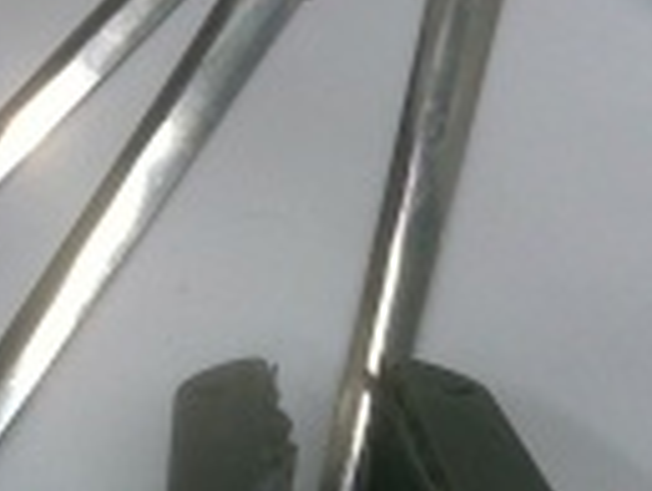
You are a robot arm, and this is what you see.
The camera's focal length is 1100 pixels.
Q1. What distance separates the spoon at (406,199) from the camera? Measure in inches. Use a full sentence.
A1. The distance from the camera to the spoon at (406,199) is 5.0in.

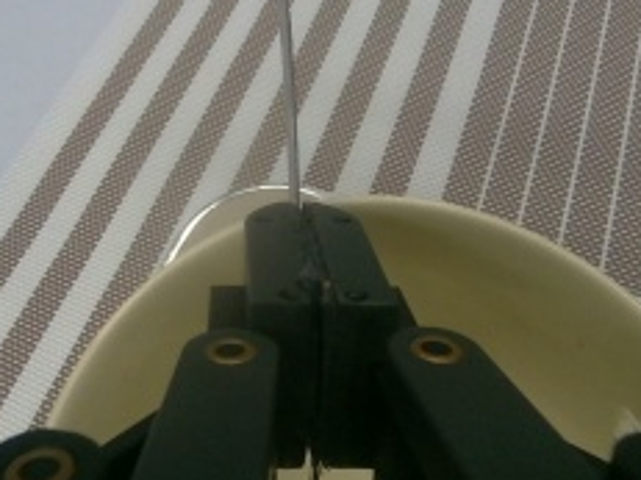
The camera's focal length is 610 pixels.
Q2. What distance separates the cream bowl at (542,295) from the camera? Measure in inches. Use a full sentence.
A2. The distance from the camera to the cream bowl at (542,295) is 4.9in.

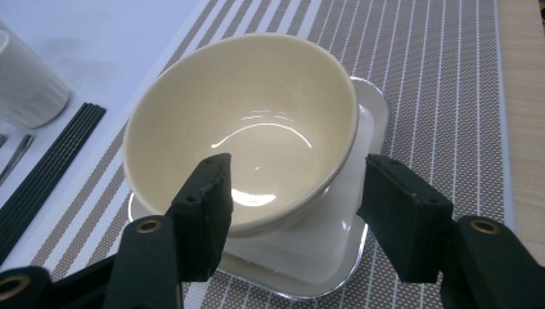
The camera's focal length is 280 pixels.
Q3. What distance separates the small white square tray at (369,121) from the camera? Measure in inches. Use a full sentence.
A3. The distance from the camera to the small white square tray at (369,121) is 8.1in.

